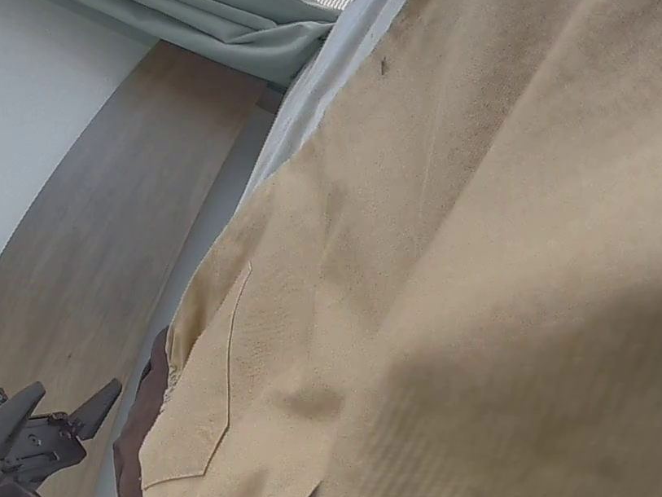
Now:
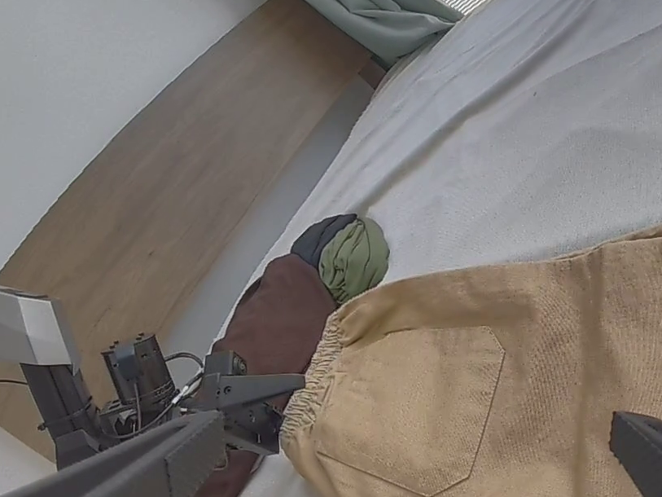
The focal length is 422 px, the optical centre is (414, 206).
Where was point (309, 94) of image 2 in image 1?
[205, 142]
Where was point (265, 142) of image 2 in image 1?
[167, 204]
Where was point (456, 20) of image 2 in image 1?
[337, 18]
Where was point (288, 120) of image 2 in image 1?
[188, 174]
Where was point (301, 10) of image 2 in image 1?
[180, 57]
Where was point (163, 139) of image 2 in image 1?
[57, 230]
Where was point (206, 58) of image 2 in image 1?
[87, 133]
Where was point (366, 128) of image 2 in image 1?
[265, 157]
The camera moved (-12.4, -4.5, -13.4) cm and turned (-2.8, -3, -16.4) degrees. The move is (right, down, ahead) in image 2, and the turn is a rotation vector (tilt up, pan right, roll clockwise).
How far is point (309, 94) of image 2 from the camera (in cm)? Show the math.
Match in image 1: (205, 142)
Lens distortion: too large to triangulate
Depth ≈ 127.6 cm
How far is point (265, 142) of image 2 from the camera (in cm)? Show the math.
Match in image 1: (167, 204)
Lens distortion: too large to triangulate
Depth ≈ 114.2 cm
